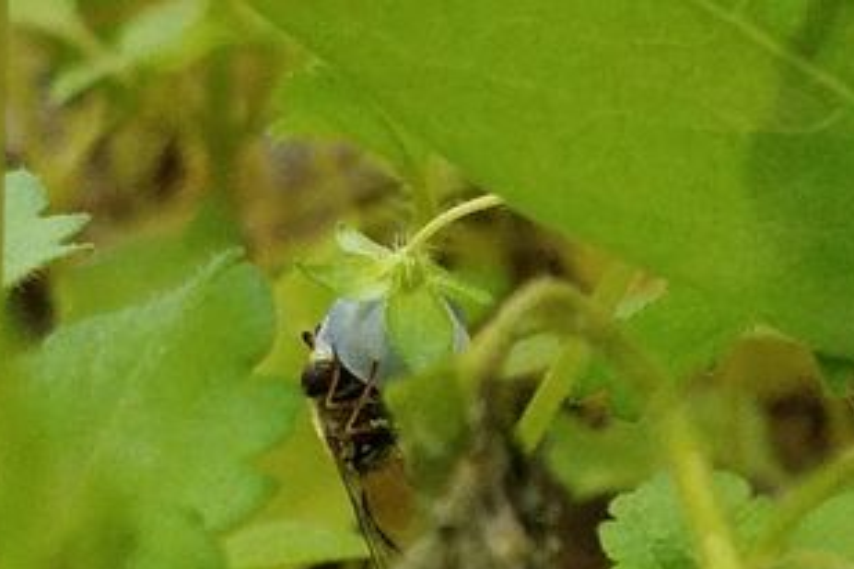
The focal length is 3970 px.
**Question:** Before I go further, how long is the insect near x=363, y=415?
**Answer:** 0.4 inches

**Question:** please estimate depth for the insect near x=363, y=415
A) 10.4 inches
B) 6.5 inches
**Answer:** B) 6.5 inches

